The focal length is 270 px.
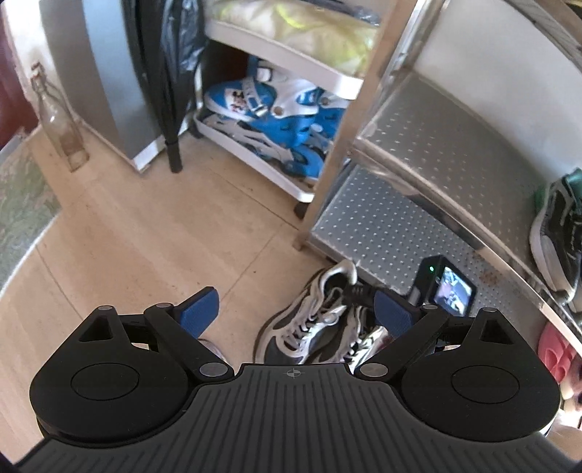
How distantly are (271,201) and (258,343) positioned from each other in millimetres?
315

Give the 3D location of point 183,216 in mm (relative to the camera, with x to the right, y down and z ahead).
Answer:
(-249, -30, 570)

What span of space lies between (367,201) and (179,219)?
1.397 feet

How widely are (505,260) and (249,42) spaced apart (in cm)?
47.5

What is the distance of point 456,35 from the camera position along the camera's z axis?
0.33 metres

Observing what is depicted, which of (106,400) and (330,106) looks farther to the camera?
(330,106)

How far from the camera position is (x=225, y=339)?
477mm

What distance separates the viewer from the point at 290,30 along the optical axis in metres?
0.31

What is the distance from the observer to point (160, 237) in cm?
53.9

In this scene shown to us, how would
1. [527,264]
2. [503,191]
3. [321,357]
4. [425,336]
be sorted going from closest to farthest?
[425,336] < [527,264] < [503,191] < [321,357]

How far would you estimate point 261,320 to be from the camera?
50.6 cm

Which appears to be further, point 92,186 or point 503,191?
point 92,186

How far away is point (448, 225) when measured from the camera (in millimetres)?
298

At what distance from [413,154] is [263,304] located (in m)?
0.38

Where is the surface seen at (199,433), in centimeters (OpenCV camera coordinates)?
(-1.9, 3.9, 3.9)

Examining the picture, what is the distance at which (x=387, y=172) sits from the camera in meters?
0.30

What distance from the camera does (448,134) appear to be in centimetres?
36.2

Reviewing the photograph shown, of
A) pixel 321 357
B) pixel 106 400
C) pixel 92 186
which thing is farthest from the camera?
pixel 92 186

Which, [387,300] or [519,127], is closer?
[387,300]

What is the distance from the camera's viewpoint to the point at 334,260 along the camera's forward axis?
54.7 centimetres

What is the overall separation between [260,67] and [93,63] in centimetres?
30.4

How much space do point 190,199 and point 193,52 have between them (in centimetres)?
32.9

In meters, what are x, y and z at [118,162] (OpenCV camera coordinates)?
(-0.467, -0.177, 0.594)
